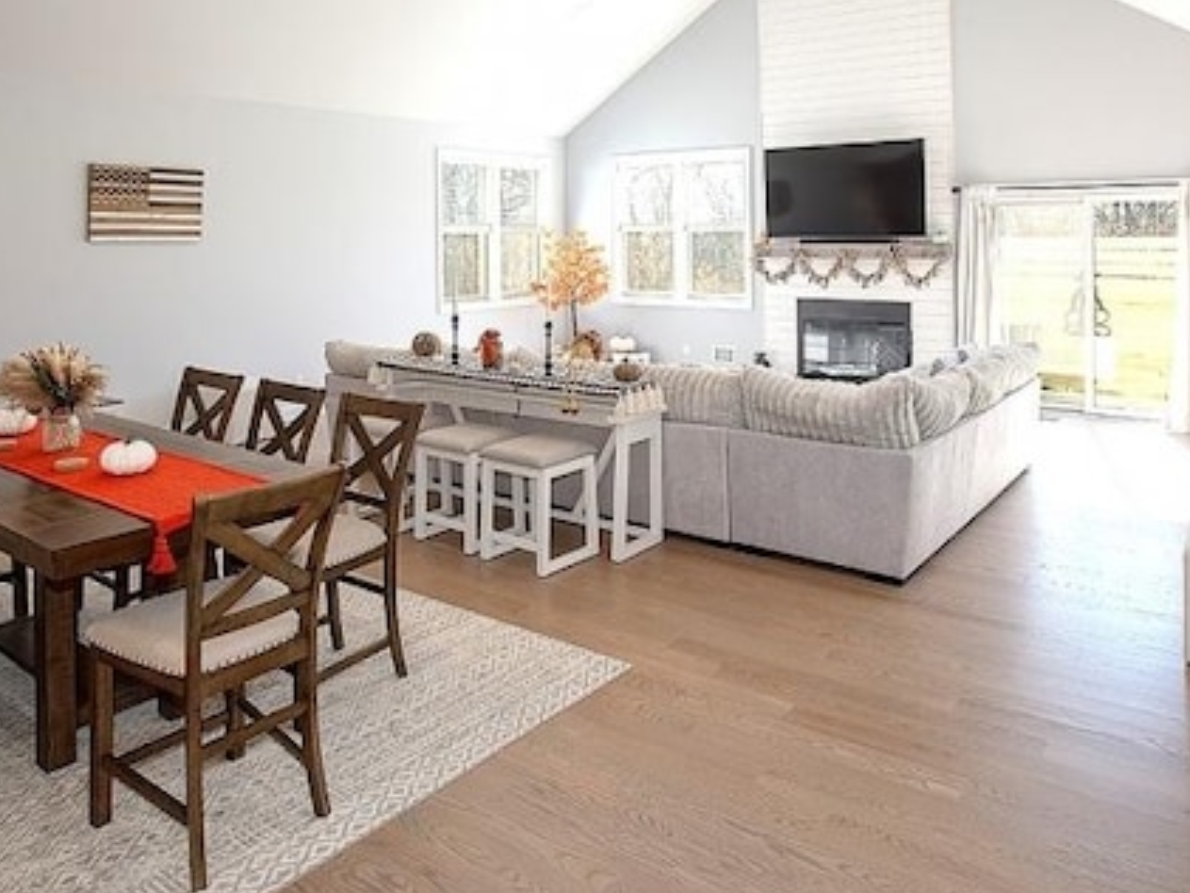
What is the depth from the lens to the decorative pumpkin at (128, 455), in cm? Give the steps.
Edge pixels: (98, 460), (158, 455)
Actual size parallel to the image plane ≈ 20.3 cm
Size in pixels = √((158 − 98)² + (460 − 455)²) = 60 px
Focal length ≈ 980 px
Distance = focal length × actual size / size in pixels = 980 × 20.3 / 60 = 331.6 cm
